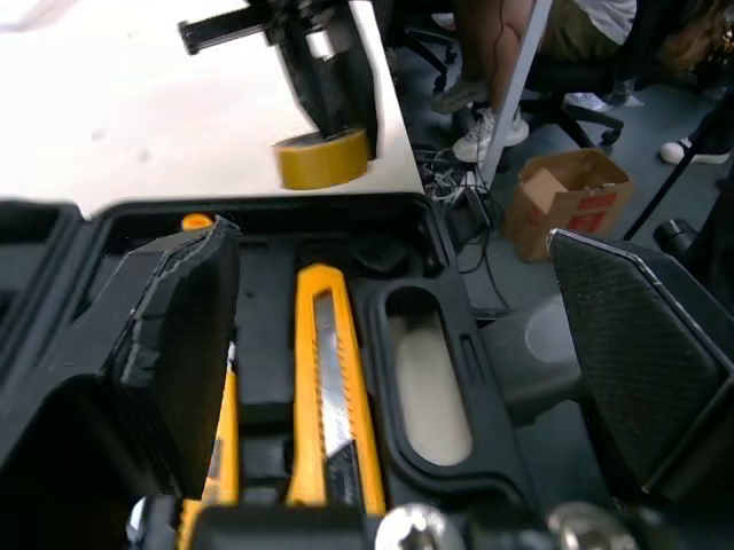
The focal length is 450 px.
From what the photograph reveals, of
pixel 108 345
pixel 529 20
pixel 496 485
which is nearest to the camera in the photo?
pixel 108 345

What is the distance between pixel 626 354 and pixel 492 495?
10.8cm

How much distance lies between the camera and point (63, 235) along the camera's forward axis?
0.746ft

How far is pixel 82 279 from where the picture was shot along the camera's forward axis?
8.38 inches

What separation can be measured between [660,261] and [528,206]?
3.658ft

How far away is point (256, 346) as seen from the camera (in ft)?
0.65

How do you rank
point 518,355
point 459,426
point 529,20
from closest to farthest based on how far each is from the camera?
point 459,426
point 518,355
point 529,20

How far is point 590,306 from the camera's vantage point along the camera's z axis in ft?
0.28

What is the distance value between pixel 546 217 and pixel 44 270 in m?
1.03

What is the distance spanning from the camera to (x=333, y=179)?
0.803ft

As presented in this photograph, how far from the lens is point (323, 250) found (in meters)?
0.26

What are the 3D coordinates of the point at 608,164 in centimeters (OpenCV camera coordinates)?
(60.7, -27.1, 113.0)

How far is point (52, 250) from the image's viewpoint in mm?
219

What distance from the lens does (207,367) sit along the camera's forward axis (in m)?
0.07

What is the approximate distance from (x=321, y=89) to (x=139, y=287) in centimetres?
19.9

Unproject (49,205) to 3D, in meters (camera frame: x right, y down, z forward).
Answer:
(-0.169, -0.035, 0.236)

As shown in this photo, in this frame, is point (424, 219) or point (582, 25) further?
point (582, 25)

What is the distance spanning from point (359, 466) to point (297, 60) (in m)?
0.20

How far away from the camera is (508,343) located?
1.352 feet

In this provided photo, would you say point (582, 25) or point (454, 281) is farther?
point (582, 25)

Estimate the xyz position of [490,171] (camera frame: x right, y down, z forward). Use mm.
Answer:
(361, -298, 1332)

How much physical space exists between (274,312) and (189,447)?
147 millimetres

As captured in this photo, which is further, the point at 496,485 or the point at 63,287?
the point at 63,287
